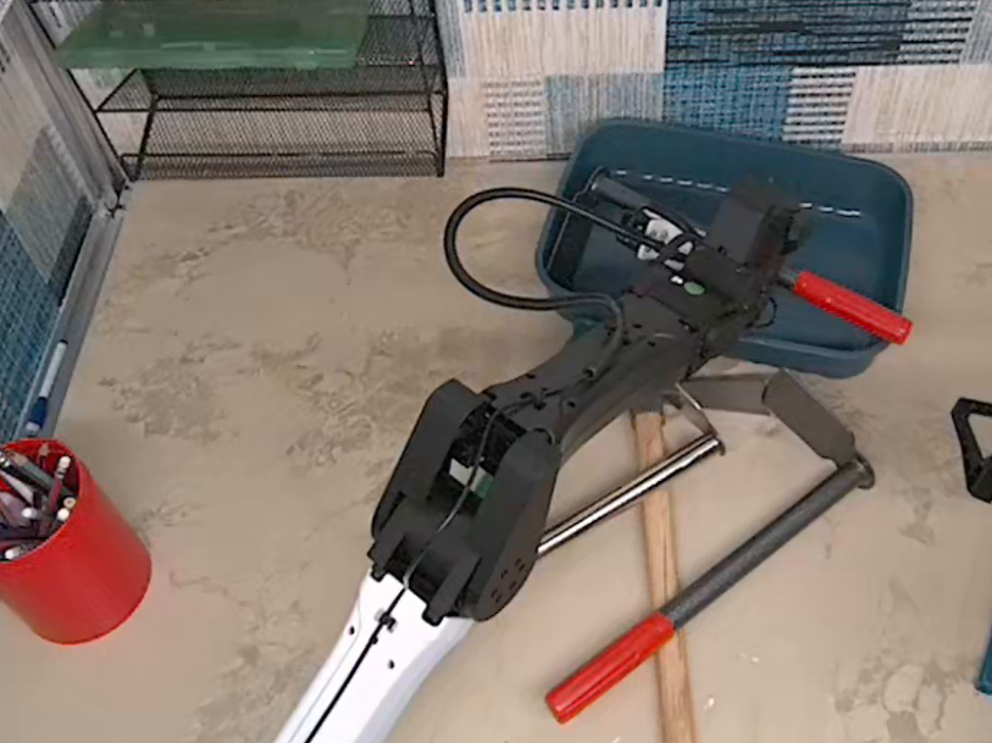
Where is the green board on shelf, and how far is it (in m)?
(121, 30), 1.012 m
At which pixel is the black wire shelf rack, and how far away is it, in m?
(364, 120), 1.216 m
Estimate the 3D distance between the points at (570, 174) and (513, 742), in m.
0.54
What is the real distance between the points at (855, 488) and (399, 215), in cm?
55.9
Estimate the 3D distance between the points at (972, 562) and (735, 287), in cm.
33.1
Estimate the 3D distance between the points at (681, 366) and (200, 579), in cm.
46.4
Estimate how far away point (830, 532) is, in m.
0.95
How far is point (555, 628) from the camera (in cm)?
90.4
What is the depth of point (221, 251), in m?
1.17
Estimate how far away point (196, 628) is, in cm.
91.0
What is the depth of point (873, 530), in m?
0.96
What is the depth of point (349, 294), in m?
1.14
